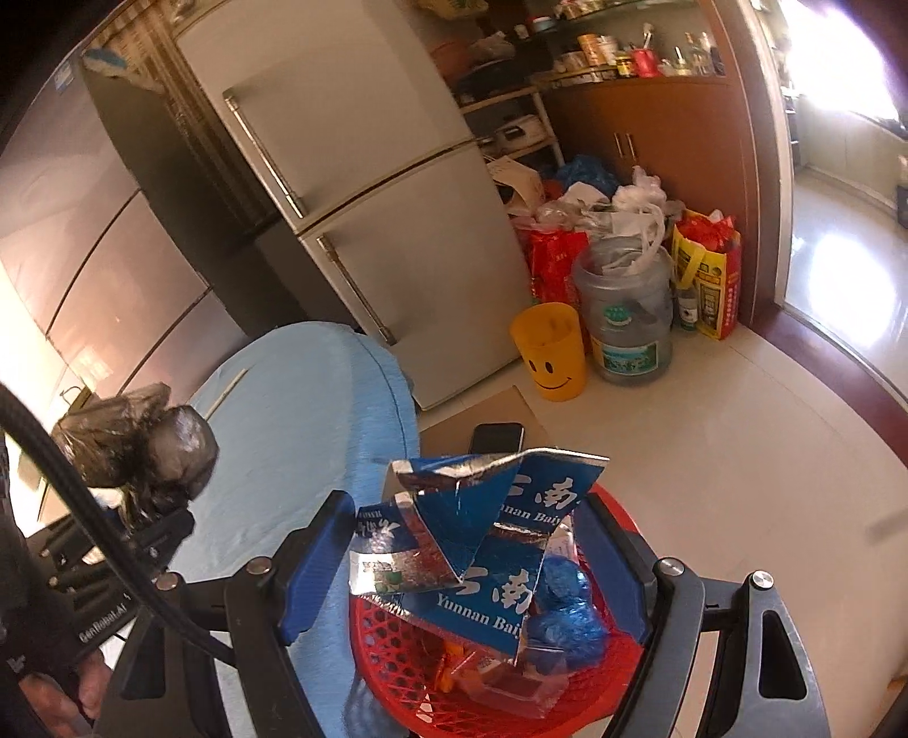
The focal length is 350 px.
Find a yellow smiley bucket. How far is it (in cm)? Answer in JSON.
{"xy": [550, 352], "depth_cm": 86.0}
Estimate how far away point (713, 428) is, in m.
0.713
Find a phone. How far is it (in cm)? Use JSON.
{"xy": [496, 437], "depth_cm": 46.1}
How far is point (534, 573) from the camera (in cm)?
11.2
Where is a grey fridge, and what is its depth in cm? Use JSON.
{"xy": [369, 198], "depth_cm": 69.6}
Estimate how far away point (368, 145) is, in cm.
61.8
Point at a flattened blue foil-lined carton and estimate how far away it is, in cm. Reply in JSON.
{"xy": [500, 602], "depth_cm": 10.9}
